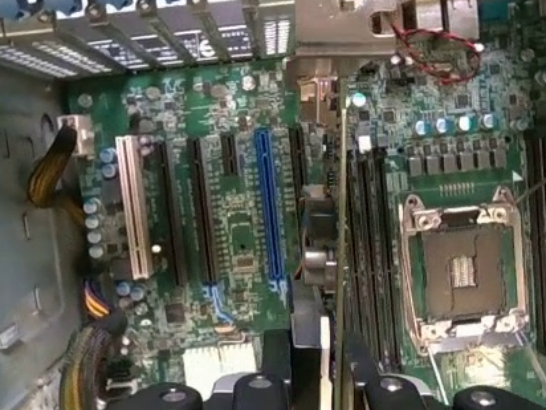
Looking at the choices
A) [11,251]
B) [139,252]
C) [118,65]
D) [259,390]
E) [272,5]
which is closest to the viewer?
[259,390]

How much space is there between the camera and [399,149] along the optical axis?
1.044ft

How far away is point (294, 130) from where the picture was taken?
30.8 cm

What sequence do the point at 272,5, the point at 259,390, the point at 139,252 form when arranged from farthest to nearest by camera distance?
the point at 139,252 > the point at 272,5 > the point at 259,390

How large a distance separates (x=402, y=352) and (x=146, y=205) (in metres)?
0.18

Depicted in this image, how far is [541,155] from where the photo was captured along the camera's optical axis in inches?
12.51

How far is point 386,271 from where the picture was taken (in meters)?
0.32

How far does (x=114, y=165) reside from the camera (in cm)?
31.8

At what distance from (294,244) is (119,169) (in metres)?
0.12

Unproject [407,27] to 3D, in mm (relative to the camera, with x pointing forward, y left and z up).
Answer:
(300, -78, 102)

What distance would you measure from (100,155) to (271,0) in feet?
0.54

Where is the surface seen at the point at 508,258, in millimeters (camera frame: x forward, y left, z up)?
(324, -147, -33)

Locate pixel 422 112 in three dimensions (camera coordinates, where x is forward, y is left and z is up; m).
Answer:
(0.317, -0.091, 0.056)

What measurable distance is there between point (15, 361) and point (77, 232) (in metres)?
0.10

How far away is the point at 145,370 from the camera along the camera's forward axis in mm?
331

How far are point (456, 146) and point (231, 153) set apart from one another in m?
0.14

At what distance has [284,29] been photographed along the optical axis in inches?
9.71

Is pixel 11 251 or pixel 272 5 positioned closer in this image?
pixel 272 5

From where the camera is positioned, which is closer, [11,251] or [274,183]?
[11,251]

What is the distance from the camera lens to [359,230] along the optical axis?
320mm

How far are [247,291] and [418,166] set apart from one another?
0.13 meters

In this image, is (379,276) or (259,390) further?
(379,276)

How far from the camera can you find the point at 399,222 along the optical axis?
1.053 feet
